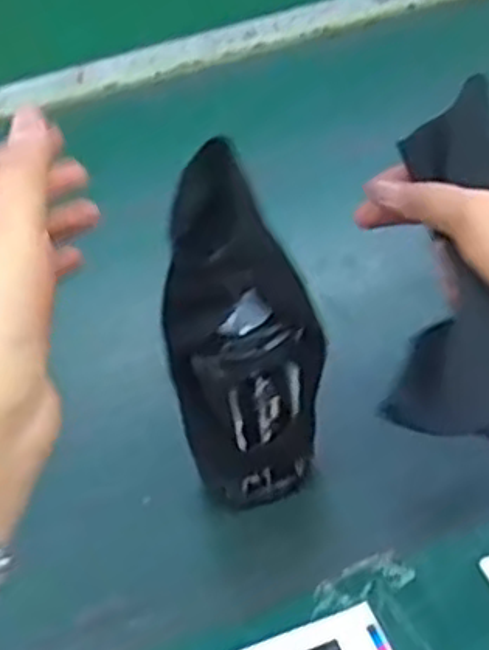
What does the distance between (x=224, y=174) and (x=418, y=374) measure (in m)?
0.126

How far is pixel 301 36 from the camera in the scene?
0.761 meters

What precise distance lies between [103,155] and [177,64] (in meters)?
0.103

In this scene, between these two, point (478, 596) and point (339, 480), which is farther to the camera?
point (339, 480)

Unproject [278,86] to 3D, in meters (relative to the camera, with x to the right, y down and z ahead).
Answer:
(0.029, -0.203, 0.748)

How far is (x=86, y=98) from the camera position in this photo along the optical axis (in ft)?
2.425

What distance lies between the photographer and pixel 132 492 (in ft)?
1.593

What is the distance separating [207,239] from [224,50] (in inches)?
17.54

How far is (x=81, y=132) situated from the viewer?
734 millimetres

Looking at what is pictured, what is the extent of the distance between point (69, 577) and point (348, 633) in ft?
0.468

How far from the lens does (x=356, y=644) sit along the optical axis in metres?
0.406

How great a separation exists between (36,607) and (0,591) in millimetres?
20

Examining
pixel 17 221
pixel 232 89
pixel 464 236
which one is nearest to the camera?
pixel 17 221

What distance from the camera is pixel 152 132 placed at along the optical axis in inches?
29.21

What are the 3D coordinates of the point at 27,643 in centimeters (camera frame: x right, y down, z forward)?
(-10.5, 15.3, 43.4)

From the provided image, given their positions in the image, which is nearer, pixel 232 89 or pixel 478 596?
pixel 478 596

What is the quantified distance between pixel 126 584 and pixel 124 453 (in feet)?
0.244

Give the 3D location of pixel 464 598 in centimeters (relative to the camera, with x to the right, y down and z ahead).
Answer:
(10.2, 12.6, 41.7)

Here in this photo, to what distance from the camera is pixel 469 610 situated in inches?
16.24

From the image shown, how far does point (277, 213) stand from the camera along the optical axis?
0.766 metres

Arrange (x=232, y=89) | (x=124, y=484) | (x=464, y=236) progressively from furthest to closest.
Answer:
(x=232, y=89)
(x=124, y=484)
(x=464, y=236)

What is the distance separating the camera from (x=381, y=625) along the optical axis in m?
0.411

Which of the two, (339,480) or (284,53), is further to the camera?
(284,53)
